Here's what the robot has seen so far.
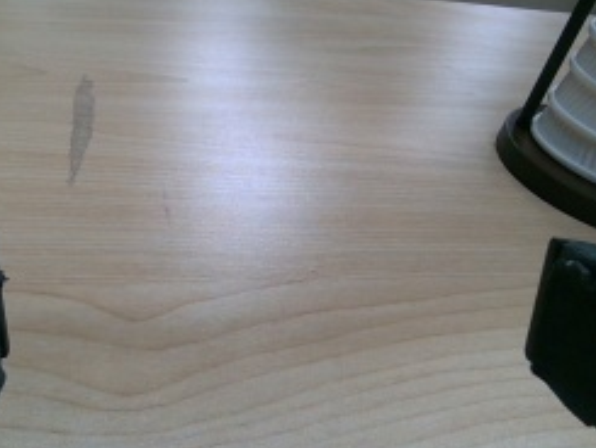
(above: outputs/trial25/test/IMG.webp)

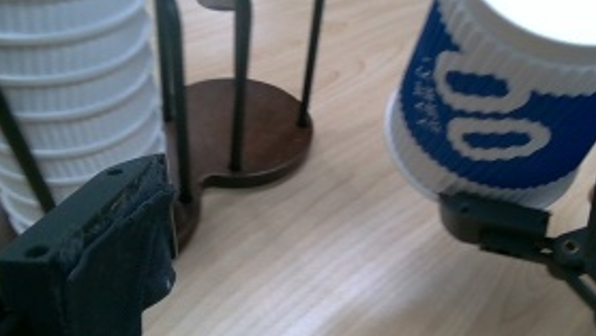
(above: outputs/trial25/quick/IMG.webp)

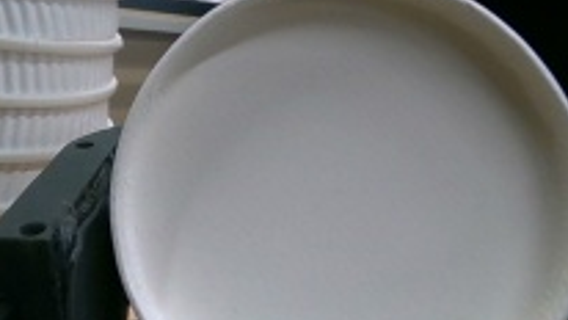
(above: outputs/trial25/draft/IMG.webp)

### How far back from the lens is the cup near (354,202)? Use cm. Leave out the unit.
9.0

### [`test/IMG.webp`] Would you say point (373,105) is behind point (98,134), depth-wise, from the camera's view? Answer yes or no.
yes

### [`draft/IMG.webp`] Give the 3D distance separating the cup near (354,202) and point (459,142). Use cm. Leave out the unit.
1.8

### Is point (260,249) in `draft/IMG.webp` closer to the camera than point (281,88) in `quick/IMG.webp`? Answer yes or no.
yes

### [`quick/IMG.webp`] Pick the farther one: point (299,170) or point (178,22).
point (299,170)

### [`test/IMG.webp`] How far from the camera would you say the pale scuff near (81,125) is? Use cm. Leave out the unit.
22.3

